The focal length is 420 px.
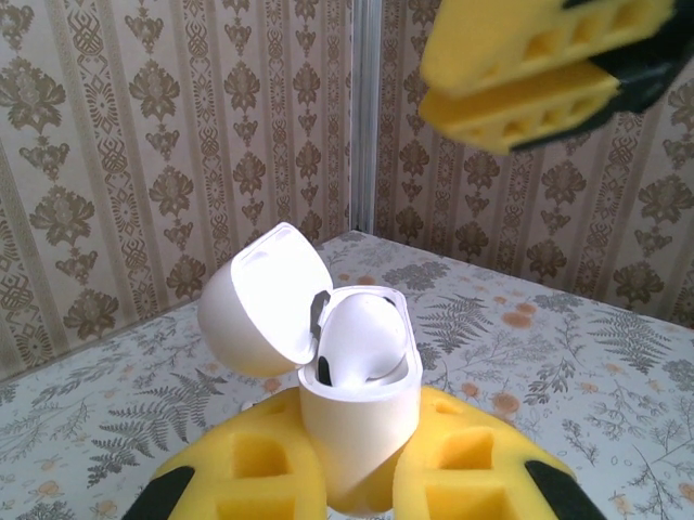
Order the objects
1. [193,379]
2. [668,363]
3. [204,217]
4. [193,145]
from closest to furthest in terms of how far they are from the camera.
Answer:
[193,379], [668,363], [193,145], [204,217]

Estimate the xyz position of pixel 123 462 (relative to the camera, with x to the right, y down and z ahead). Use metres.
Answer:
(-0.205, 0.181, 0.376)

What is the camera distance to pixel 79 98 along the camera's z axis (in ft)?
1.586

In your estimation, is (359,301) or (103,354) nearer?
(359,301)

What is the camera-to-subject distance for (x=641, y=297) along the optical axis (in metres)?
0.666

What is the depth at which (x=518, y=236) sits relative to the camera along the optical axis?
0.760 meters

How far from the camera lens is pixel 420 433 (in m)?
0.068

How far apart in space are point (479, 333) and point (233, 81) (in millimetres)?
512

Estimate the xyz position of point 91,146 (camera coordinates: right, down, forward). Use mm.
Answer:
(-314, -138, 507)

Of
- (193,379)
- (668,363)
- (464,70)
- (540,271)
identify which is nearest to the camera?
(464,70)

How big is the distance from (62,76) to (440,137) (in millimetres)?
591

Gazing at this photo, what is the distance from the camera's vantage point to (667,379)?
0.486 metres

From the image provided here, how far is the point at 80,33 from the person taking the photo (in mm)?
468

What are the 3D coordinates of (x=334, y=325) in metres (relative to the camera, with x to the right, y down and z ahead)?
(-0.003, 0.011, 0.070)

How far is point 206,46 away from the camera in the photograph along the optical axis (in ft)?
1.922

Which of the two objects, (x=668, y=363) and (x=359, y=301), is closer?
(x=359, y=301)

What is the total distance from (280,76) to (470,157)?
36.2 cm

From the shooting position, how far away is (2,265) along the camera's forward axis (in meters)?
0.468

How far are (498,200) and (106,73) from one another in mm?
629

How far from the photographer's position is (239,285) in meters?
0.062

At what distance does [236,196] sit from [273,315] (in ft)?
2.177

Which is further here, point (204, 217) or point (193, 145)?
point (204, 217)

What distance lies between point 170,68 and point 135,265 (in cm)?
27.2
